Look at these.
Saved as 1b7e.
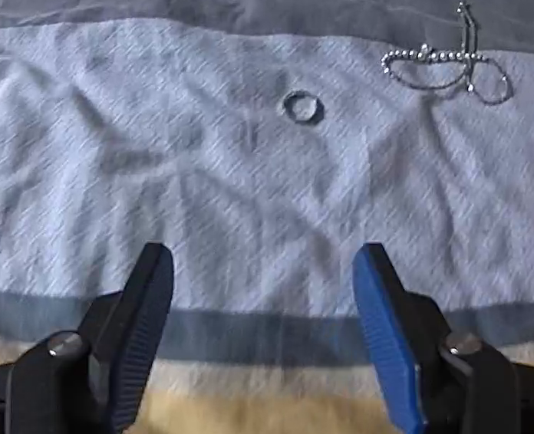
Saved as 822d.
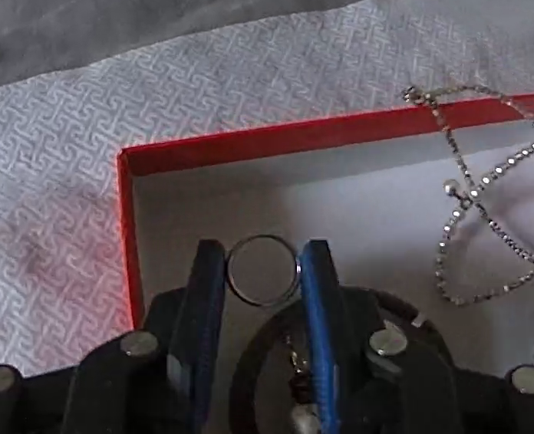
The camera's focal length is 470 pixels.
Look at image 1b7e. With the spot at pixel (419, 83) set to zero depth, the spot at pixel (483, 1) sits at five centimetres.
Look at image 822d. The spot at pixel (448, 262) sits seventeen centimetres from the camera.
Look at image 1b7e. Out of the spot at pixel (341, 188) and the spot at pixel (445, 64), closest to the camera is the spot at pixel (341, 188).
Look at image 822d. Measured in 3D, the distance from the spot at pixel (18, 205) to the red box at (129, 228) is six centimetres.
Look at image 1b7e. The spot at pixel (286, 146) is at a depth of twenty-five centimetres.
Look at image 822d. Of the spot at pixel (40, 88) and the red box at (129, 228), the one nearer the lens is the red box at (129, 228).
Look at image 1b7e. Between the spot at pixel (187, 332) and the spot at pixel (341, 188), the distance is eleven centimetres.
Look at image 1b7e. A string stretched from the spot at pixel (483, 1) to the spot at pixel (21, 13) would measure thirty-six centimetres.
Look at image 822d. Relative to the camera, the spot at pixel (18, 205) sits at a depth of sixteen centimetres.
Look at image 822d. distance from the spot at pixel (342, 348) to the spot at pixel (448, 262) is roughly ten centimetres
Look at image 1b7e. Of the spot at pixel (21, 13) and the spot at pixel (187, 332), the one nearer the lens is the spot at pixel (187, 332).
